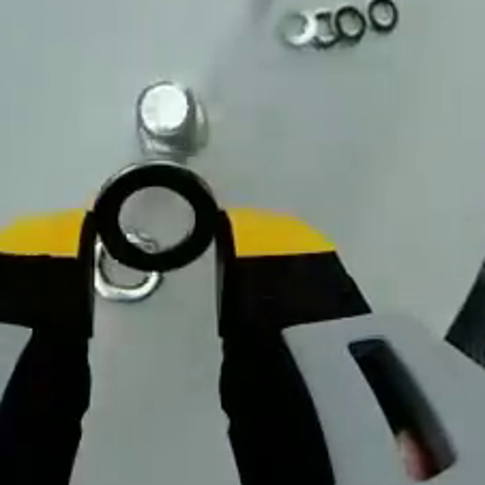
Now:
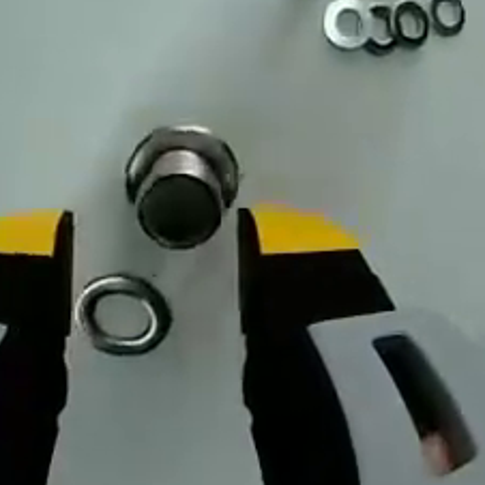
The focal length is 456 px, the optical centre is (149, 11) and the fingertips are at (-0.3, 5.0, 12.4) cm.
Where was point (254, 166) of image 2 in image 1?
[224, 164]
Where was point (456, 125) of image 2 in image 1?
[396, 108]
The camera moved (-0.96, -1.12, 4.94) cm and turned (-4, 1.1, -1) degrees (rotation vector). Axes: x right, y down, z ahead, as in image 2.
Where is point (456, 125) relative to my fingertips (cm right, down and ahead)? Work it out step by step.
In image 1: (396, 108)
Lens distortion: too large to triangulate
Depth ~ 15.2 cm
Right of the camera ~ 12.6 cm
Down from the camera ~ 4.7 cm
Offset = (right, down, depth) - fingertips = (12.6, 4.7, 15.2) - (-0.3, 5.0, 12.4) = (12.9, -0.3, 2.8) cm
Between the fingers? no
